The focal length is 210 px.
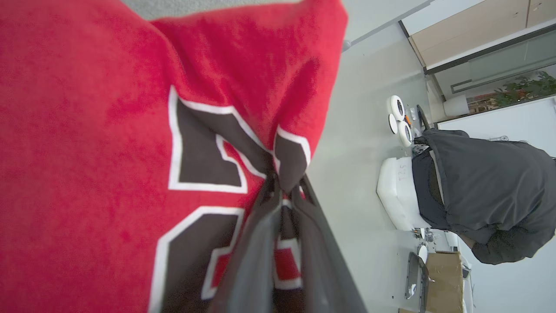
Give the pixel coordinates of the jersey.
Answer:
(108, 108)

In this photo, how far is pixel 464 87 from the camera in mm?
3163

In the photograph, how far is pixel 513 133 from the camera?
7.230 feet

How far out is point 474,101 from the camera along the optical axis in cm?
319.7

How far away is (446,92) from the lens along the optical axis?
10.961 ft

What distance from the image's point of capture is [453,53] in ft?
8.857

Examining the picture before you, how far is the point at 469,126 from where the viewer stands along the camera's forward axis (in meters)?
2.511

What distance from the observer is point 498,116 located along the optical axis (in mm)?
2364
